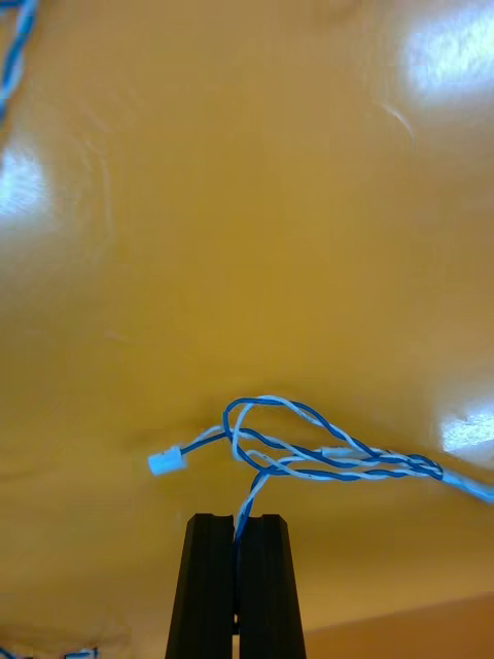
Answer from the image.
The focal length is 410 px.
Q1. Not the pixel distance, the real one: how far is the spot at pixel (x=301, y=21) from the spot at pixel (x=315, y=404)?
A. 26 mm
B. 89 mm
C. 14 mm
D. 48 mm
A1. B. 89 mm

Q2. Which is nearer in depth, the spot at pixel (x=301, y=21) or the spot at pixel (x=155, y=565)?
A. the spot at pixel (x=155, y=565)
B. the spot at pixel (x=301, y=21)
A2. B. the spot at pixel (x=301, y=21)

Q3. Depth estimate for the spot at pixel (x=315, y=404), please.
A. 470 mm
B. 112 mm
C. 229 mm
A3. B. 112 mm

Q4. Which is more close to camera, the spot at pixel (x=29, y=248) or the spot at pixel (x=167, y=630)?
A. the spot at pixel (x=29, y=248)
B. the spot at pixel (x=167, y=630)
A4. A. the spot at pixel (x=29, y=248)

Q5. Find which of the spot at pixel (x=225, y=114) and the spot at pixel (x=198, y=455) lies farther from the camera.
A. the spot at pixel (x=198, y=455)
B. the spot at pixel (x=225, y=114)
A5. A. the spot at pixel (x=198, y=455)

